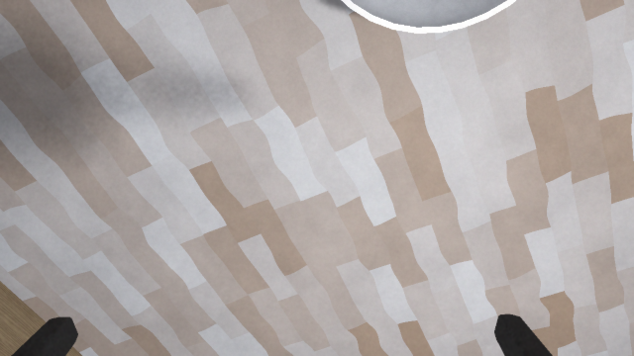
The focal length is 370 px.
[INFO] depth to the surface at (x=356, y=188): 33.4 cm.
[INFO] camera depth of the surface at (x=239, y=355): 43.5 cm.
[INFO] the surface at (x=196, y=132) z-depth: 31.1 cm.
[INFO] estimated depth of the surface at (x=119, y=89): 29.6 cm.
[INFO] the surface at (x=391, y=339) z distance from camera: 42.1 cm.
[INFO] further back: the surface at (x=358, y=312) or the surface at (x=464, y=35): The surface at (x=358, y=312).
